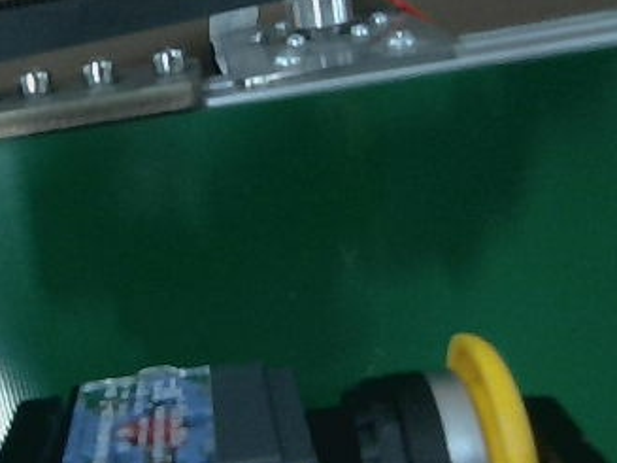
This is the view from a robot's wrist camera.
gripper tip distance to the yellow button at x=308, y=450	3 centimetres.
